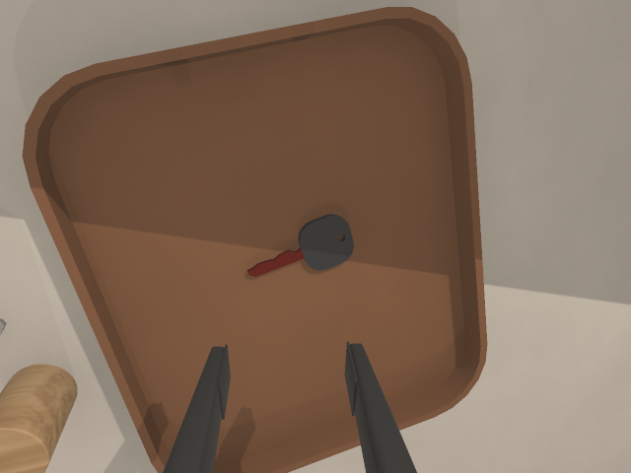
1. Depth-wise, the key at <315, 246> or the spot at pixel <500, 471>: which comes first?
the key at <315, 246>
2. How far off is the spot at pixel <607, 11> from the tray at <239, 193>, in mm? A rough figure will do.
219 millimeters
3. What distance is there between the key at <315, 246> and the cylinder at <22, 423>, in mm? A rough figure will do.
145 millimeters
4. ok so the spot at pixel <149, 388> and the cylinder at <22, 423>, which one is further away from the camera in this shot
the spot at pixel <149, 388>
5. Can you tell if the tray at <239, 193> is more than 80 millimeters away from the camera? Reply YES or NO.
YES
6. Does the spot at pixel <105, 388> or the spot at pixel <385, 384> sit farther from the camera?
the spot at pixel <385, 384>
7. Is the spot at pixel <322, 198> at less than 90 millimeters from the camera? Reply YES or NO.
NO
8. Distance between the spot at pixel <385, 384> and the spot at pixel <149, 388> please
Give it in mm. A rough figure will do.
137 millimeters
